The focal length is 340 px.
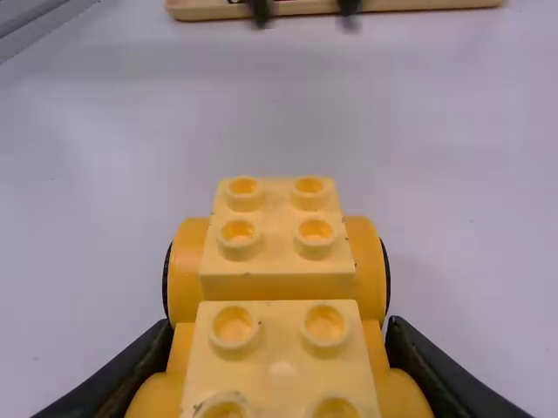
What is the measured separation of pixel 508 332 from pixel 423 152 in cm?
9.8

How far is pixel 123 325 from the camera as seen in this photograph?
11.5cm

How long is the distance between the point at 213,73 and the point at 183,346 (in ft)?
0.768

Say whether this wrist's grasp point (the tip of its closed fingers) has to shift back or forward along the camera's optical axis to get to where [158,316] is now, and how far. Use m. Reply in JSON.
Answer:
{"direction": "forward", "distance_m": 0.021}

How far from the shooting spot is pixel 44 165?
0.186 meters

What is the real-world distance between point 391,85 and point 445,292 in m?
0.165

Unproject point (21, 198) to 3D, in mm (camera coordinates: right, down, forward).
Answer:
(-127, -7, 166)

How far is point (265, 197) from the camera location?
9.0 cm

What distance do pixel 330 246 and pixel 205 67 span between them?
245 mm

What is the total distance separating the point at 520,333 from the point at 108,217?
0.163 meters

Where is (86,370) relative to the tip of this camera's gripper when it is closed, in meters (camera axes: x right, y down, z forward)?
(-0.060, 0.014, 0.009)

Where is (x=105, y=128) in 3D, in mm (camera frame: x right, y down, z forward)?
(-109, -53, 212)

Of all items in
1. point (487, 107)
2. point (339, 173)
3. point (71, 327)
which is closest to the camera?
point (71, 327)

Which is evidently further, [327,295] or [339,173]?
[339,173]

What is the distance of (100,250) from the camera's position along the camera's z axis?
13.9 cm

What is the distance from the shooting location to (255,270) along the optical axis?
0.073 m

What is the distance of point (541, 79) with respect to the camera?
0.755 ft

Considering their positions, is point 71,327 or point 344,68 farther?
point 344,68

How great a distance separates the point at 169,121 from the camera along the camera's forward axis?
213 millimetres

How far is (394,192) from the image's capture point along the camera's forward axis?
15.5 cm

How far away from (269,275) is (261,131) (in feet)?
0.465

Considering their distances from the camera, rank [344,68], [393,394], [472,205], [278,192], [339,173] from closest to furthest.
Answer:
[393,394] → [278,192] → [472,205] → [339,173] → [344,68]

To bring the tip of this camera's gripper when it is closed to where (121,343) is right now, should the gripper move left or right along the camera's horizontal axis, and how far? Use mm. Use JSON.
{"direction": "left", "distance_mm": 52}

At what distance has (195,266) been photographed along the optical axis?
3.47 inches

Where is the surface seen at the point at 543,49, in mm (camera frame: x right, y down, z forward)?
(208, -129, 268)

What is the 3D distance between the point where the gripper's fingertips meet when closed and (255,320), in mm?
33

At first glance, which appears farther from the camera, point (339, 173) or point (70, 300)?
point (339, 173)
